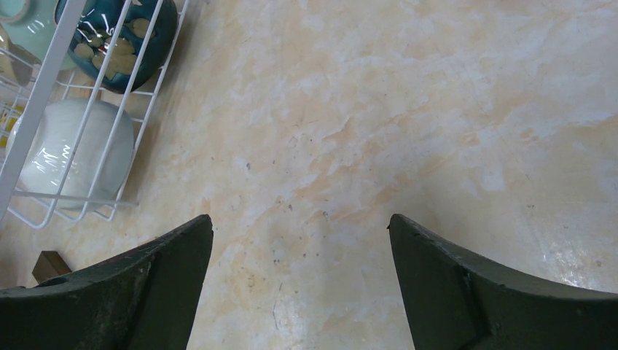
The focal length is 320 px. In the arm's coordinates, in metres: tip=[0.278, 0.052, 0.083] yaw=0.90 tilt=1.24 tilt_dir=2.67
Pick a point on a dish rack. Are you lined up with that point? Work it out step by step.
Dish rack: pixel (14, 160)
Going straight down, the gripper lands at: (355, 238)
Error right in the picture ≈ -0.207 m
Error up in the picture ≈ 0.053 m
Picture right, in the arm's axes = (cos(yaw), sin(yaw)) = (cos(0.90), sin(0.90)) = (0.622, 0.783)
Picture up, in the arm's axes = (-sin(yaw), cos(yaw)) = (-0.783, 0.622)
Move = error right × picture right + error up × picture up = -0.207 × (0.622, 0.783) + 0.053 × (-0.783, 0.622) = (-0.170, -0.129) m
Goal = tip + move = (0.278, 0.052) + (-0.170, -0.129) = (0.108, -0.077) m
Distance to move = √((-0.170)² + (-0.129)²) = 0.213 m
Lined up (within 0.02 m)? 0.213 ≥ 0.02, so no
